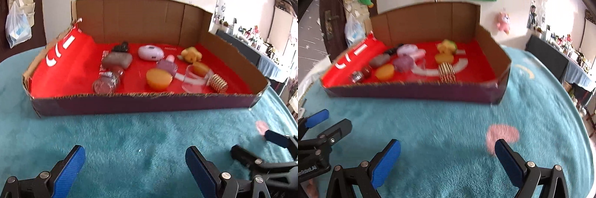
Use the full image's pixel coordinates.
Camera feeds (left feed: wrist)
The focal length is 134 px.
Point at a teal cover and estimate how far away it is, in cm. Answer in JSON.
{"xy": [126, 143], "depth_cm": 13.3}
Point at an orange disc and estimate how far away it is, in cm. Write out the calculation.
Location: (158, 78)
Endpoints: (146, 71), (168, 86)
Span in the image = sqrt((168 - 146)^2 + (86 - 71)^2) = 27 px
Real span ≈ 3.8 cm
Depth = focal length * real span / span in the image = 134 * 3.8 / 27 = 18.9 cm
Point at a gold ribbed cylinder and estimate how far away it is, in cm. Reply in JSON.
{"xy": [218, 83], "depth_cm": 19.3}
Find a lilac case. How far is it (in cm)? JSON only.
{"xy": [150, 52], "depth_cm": 24.1}
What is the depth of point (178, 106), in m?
0.152
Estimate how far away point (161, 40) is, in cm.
33.2
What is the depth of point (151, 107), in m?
0.148
